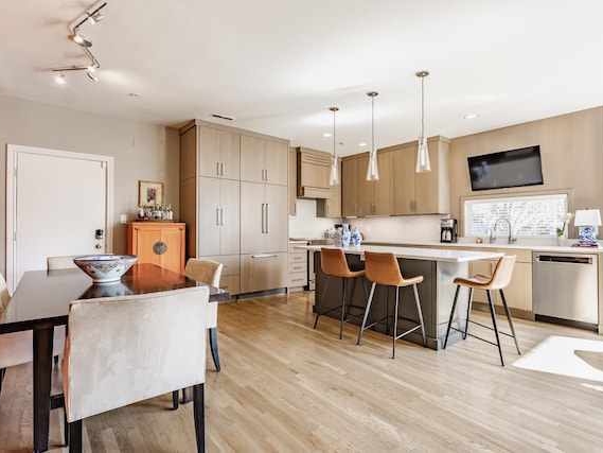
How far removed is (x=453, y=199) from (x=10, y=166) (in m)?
5.78

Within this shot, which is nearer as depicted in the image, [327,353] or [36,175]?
[327,353]

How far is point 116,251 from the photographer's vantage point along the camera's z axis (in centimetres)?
443

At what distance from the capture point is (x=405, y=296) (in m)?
3.32

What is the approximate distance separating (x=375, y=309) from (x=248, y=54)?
8.80ft

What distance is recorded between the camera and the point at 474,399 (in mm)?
2152

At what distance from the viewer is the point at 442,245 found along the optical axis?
4.89 m

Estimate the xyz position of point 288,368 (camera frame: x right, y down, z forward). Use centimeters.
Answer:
(-10, 108, 262)

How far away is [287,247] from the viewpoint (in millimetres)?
5600

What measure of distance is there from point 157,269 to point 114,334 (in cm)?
140

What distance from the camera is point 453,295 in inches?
129

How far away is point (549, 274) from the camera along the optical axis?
3868 millimetres

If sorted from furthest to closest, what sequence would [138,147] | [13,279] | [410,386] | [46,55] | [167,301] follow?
[138,147]
[13,279]
[46,55]
[410,386]
[167,301]

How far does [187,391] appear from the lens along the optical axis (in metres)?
2.17

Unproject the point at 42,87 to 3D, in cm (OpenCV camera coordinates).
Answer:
(-265, -142, 356)

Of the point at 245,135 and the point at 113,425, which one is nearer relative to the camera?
the point at 113,425

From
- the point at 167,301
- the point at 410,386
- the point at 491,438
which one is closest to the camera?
the point at 167,301

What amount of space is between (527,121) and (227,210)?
13.7ft

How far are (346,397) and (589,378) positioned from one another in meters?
1.79

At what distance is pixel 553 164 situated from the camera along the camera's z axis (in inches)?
170

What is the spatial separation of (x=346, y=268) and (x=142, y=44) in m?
2.58

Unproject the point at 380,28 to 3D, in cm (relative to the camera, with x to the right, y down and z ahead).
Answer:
(57, -143, 248)

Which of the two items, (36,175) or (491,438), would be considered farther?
(36,175)
